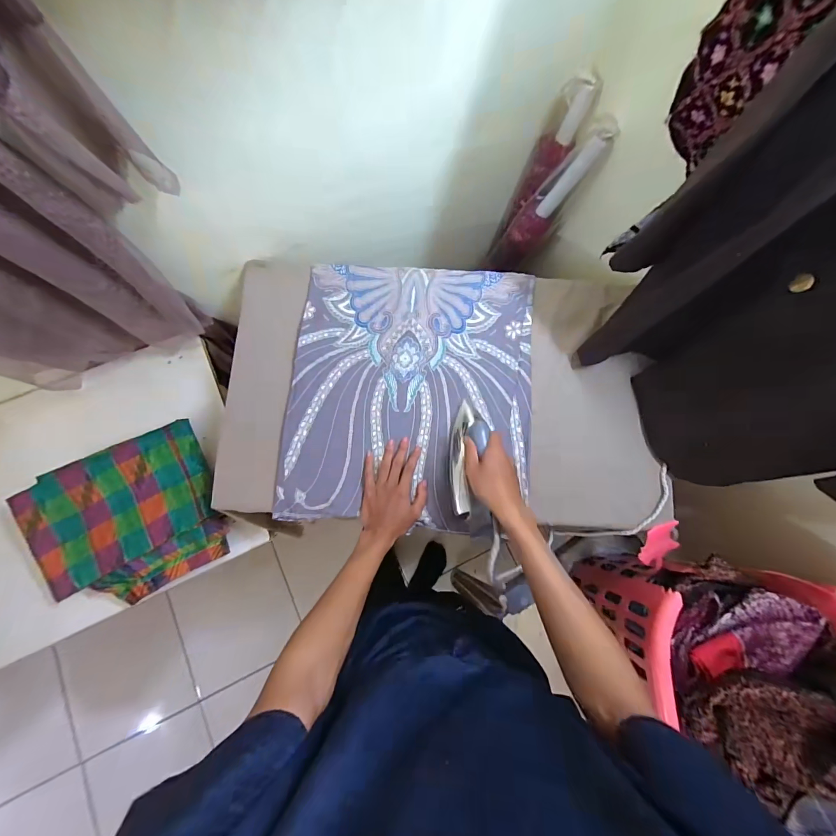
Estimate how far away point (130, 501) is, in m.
0.654
